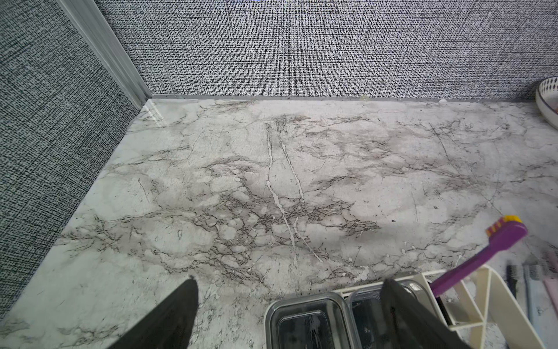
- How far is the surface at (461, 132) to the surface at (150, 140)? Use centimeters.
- 68.8 centimeters
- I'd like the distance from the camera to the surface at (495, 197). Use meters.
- 0.349 meters
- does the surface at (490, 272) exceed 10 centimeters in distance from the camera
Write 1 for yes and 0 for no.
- 1
